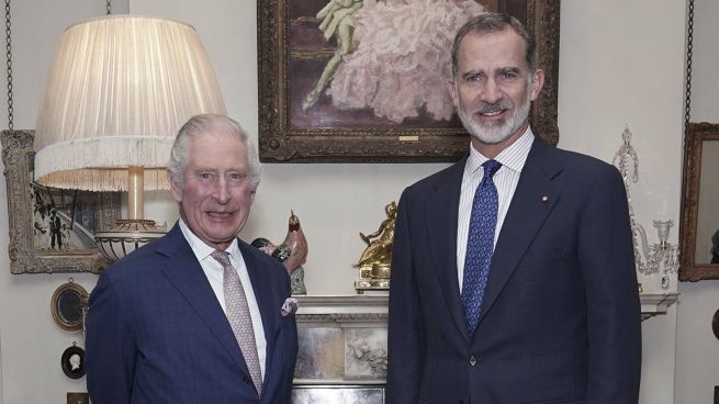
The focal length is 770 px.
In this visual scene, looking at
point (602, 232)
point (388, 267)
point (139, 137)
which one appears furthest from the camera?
point (388, 267)

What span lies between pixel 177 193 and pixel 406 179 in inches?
74.8

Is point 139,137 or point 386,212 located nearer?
point 139,137

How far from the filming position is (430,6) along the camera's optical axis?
3.53m

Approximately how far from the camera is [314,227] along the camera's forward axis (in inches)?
142

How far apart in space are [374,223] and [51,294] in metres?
1.75

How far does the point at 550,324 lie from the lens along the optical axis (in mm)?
1813

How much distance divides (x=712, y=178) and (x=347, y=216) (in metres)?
1.92

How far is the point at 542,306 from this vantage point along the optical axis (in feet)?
5.94

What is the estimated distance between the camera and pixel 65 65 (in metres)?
2.50

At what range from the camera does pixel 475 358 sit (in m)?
1.84

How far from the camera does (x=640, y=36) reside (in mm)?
3594

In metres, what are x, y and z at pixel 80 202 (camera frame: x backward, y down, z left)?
(-3.97, 0.00, 1.44)

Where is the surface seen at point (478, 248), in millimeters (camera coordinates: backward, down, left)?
(-1887, 114, -290)

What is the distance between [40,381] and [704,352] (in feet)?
11.4

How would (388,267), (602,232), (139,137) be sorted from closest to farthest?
(602,232), (139,137), (388,267)

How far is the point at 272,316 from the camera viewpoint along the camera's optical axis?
6.22ft

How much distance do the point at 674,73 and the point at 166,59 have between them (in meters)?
2.37

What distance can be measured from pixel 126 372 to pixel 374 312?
67.0 inches

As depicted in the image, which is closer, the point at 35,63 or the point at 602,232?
the point at 602,232

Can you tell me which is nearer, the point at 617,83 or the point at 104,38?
the point at 104,38

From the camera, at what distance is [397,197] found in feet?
11.9

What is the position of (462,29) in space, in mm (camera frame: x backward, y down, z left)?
(-1963, -440, -262)
